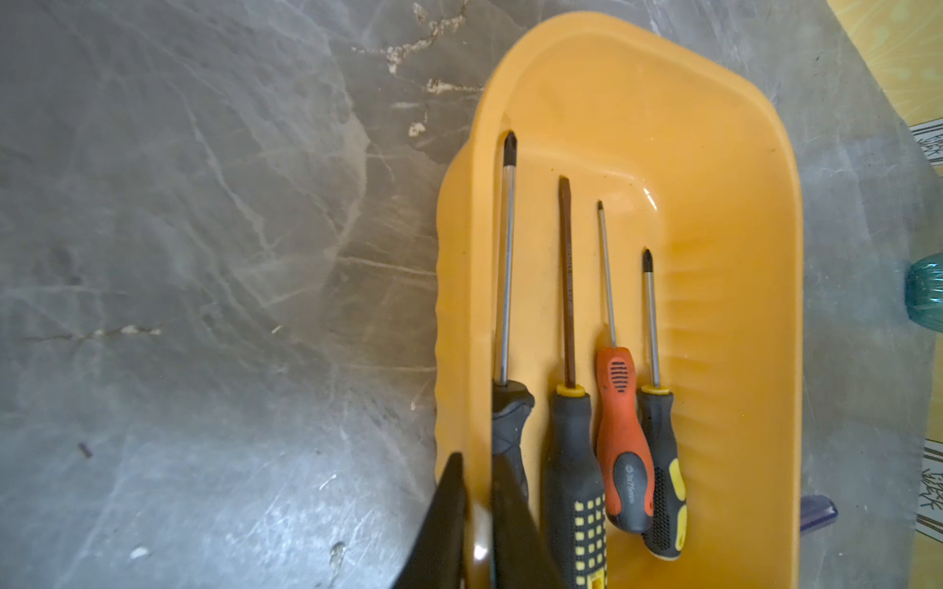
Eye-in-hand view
Ignoring sideways offset, the screwdriver near x=624, y=455 is ahead of the fingertips along the approach axis by 0.047 meters.
For alignment with the screwdriver near x=624, y=455, the direction of travel is right.
